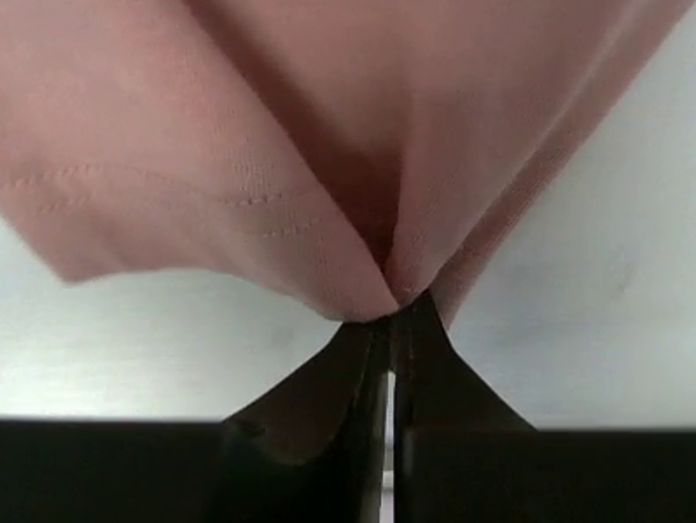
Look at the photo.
I need to know which is nearer the camera, the spot at (539,345) or the spot at (130,4). Tell me briefly. The spot at (130,4), by the look of it.
I need to know which is nearer the camera, the spot at (151,37) or the spot at (499,411). Tell me briefly. The spot at (499,411), by the look of it.
I need to know which is nearer the camera, the spot at (646,251) or the spot at (689,399). Tell me briefly. The spot at (646,251), by the look of it.
Distance between the spot at (130,4) and the spot at (646,251) please
(Unit: inches) Roughly is fine. Answer in a sentence. My estimate is 4 inches.
The spot at (539,105) is how far from the camera in inches? Roughly is fine. Answer in a sentence. The spot at (539,105) sits about 5 inches away.
What's the 3D distance the spot at (151,37) to the spot at (539,345) in inches? Roughly is fine. Answer in a sentence. That's roughly 4 inches.
